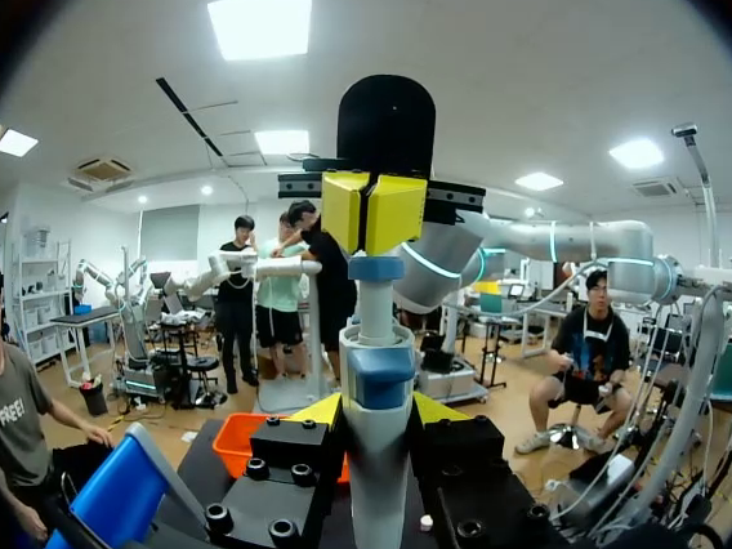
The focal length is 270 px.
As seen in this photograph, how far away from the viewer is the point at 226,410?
1909 mm

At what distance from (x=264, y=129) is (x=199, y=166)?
1471mm

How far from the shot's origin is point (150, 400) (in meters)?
1.740

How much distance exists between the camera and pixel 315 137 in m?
2.775

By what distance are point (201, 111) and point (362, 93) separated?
2644 millimetres

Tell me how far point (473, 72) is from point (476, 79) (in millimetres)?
86

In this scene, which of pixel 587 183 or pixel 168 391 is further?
pixel 587 183

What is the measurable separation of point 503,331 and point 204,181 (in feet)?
18.145

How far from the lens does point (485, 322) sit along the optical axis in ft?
7.678

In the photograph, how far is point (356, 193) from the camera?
8.4 centimetres

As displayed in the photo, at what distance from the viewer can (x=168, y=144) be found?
226.8 centimetres

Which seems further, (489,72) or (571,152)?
(571,152)

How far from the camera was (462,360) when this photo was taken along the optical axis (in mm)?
2398

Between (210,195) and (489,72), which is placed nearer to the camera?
(489,72)

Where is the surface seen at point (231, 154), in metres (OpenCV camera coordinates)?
(-1.703, -1.549, 2.929)

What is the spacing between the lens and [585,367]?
47.12 inches

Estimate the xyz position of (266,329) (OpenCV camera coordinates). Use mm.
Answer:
(-981, 526, 2519)

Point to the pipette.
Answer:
(376, 480)
